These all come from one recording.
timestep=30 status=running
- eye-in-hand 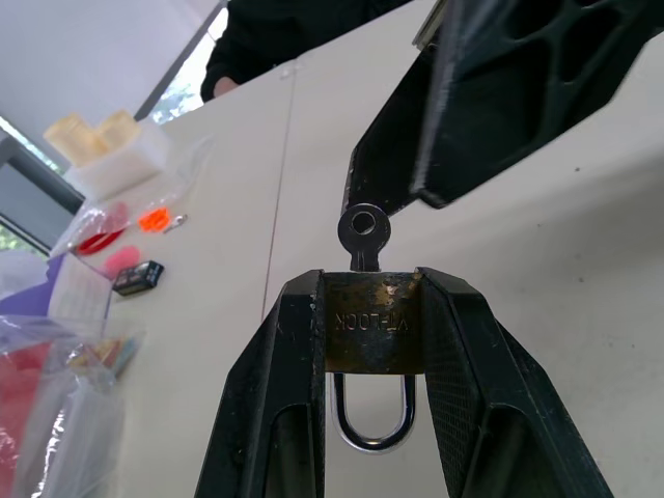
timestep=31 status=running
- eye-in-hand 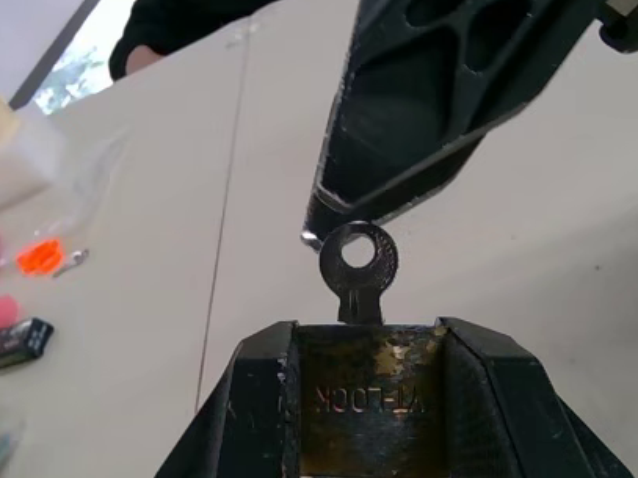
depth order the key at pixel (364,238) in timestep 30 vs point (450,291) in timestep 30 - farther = key at pixel (364,238) in timestep 30
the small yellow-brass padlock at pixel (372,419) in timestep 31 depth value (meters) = 0.09
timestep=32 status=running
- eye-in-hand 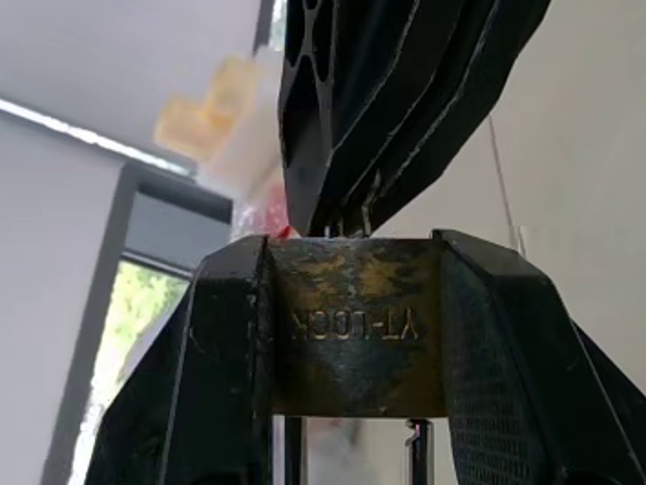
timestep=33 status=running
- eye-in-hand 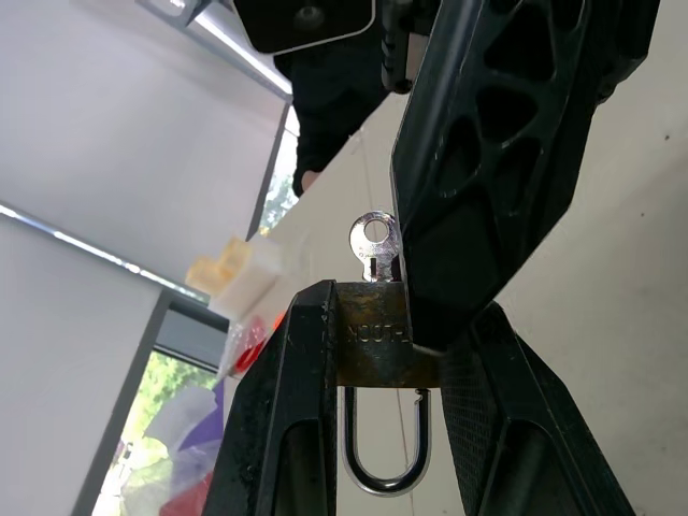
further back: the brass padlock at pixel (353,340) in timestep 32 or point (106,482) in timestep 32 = brass padlock at pixel (353,340) in timestep 32
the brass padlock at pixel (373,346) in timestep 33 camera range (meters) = 0.09
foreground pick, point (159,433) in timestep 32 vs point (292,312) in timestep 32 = point (159,433) in timestep 32
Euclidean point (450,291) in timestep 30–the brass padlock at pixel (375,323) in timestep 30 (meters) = 0.02
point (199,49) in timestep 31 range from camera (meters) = 0.66
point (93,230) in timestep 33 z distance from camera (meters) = 0.92
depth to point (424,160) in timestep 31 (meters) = 0.09
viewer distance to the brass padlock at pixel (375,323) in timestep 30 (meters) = 0.09
